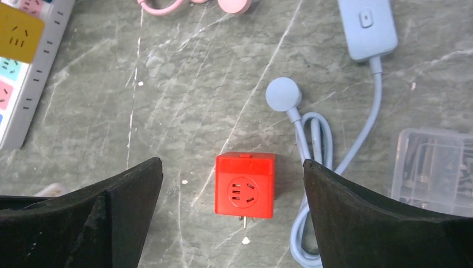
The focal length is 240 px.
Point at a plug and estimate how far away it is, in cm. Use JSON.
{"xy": [244, 168], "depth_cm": 23.9}
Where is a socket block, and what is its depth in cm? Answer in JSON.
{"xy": [22, 27], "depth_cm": 28.9}
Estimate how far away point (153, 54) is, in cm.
31.9
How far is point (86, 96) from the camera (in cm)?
33.7
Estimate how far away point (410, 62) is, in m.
0.266
